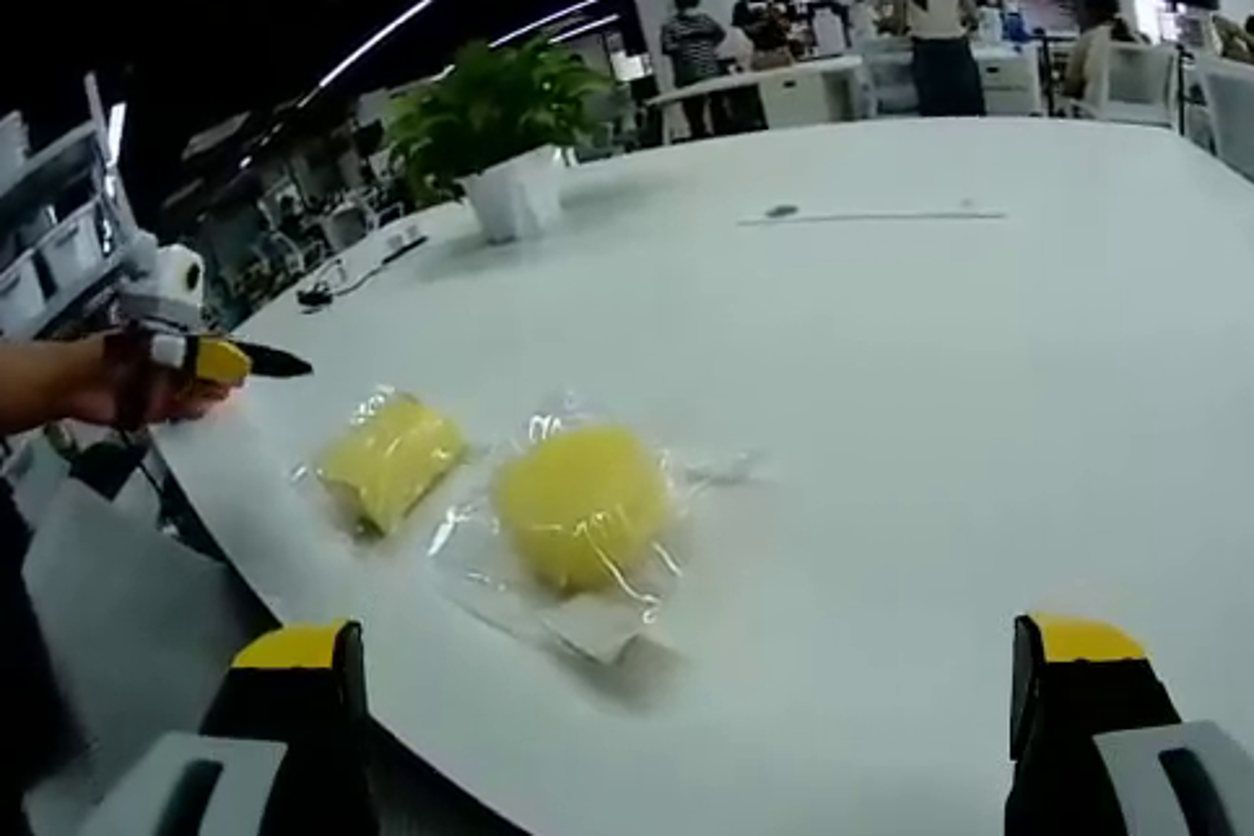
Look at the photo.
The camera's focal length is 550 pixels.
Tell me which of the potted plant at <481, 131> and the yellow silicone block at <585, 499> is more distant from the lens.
the potted plant
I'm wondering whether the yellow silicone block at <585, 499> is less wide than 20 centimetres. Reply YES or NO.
YES
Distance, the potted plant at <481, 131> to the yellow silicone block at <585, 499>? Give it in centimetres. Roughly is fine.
68 centimetres
